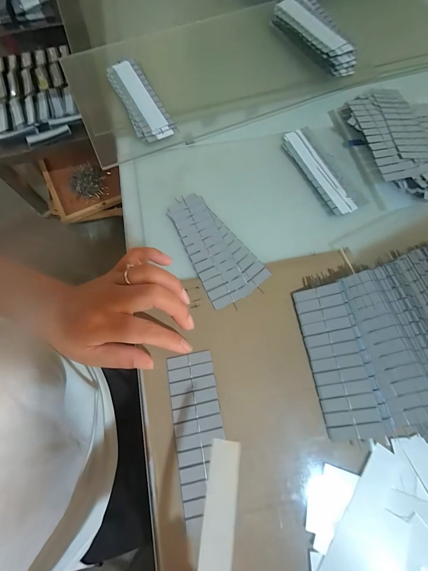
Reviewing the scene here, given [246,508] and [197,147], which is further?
[197,147]

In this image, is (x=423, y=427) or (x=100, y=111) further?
(x=100, y=111)

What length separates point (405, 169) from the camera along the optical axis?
0.903 feet

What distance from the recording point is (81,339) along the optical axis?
0.20m

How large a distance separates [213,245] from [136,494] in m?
0.36

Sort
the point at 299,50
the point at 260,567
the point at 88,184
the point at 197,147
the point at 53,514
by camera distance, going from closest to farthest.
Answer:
the point at 260,567, the point at 53,514, the point at 197,147, the point at 299,50, the point at 88,184

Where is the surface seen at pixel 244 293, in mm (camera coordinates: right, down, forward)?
(30, 8, 242)

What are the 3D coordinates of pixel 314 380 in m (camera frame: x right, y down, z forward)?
(0.089, 0.084, 0.217)

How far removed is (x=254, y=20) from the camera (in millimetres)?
376

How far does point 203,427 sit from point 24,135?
1.01 meters

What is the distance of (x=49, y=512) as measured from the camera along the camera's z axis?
21.2 cm

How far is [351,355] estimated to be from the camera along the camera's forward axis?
212 millimetres

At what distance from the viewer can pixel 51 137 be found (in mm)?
792

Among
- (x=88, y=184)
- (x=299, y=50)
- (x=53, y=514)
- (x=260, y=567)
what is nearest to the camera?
(x=260, y=567)

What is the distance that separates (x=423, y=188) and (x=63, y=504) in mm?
490

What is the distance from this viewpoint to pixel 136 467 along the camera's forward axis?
0.36m

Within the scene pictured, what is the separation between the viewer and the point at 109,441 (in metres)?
0.33

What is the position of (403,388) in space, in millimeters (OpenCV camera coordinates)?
(156, 85, 203)

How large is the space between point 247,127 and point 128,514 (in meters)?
0.54

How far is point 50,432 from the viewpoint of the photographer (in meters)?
0.24

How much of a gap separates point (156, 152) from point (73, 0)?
0.34m

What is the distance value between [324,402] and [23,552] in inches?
9.90

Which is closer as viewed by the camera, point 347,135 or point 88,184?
point 347,135
